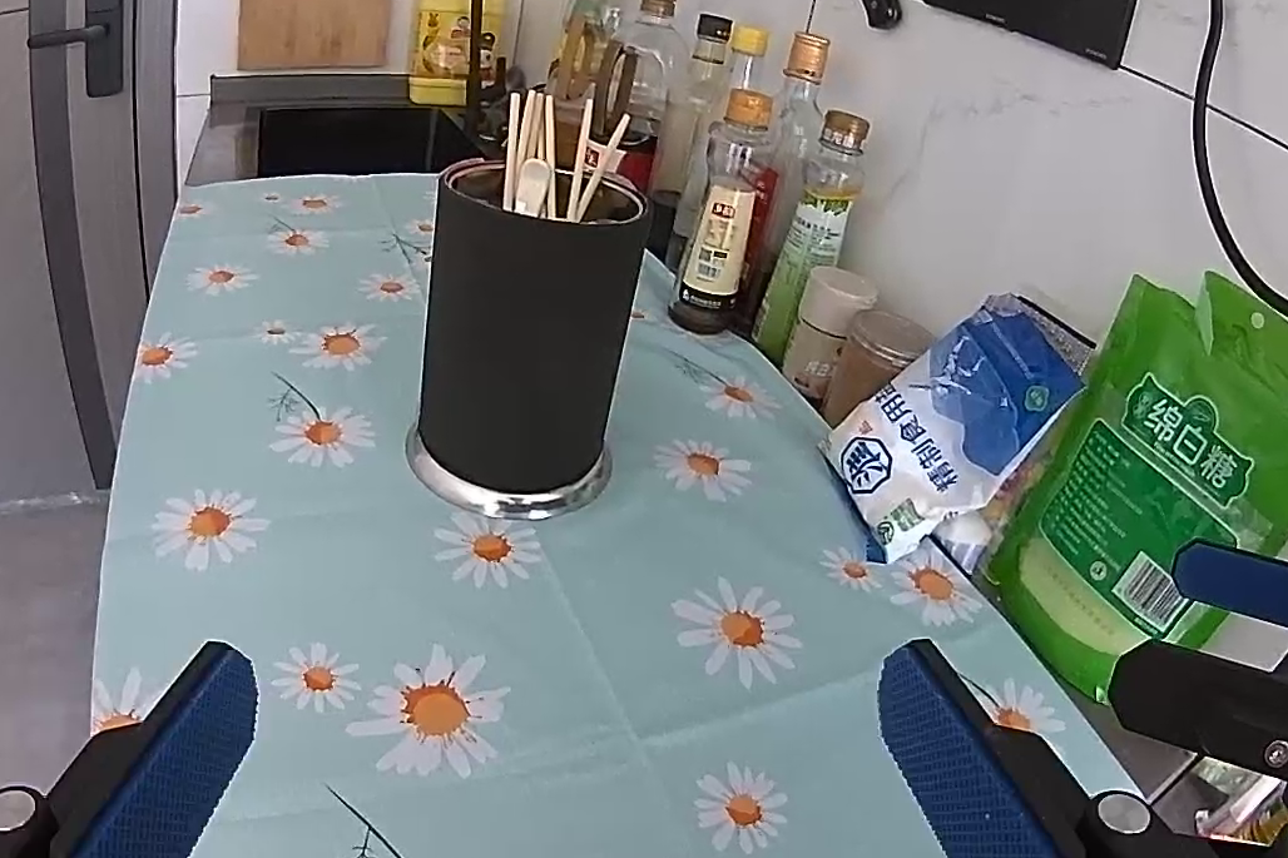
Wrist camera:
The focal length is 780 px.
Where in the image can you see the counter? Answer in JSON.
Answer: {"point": [571, 674]}
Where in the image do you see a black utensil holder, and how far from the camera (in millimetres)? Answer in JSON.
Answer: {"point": [526, 338], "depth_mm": 358}
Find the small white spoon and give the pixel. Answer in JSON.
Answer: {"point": [534, 186]}
